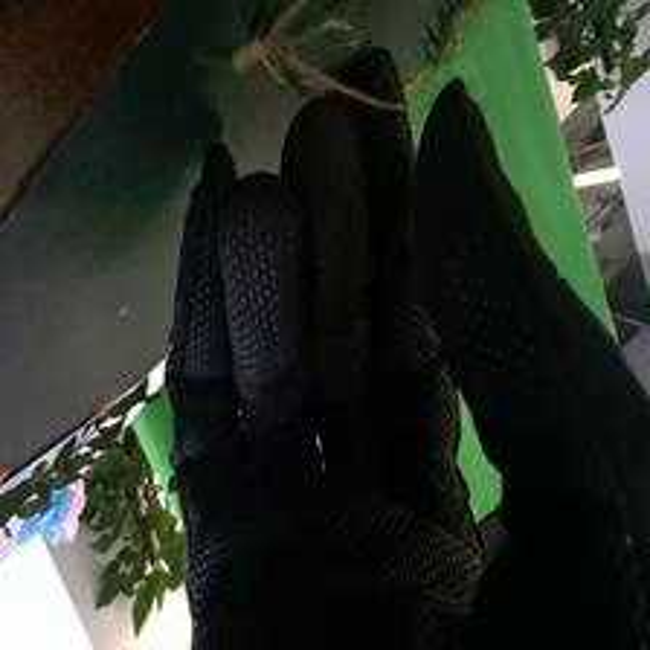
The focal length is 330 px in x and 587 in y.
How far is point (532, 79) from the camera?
49.68 inches

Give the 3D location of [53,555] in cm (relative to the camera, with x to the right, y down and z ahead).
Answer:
(-207.5, 99.0, 245.8)

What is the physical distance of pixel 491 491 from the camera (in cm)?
152.9

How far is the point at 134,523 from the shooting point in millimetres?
2879

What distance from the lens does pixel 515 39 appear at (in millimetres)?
1245

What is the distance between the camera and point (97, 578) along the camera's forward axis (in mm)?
2613

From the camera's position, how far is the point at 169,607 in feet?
9.678

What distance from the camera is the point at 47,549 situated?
244.1 centimetres

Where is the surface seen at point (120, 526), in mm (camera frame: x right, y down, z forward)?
(-1785, 985, 2793)

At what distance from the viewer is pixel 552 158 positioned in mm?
1281

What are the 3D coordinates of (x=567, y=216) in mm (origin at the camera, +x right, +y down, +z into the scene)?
(953, -240, 1295)

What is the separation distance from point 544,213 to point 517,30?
40.9 centimetres

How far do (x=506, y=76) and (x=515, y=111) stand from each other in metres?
0.082

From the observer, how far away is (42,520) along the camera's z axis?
0.989ft
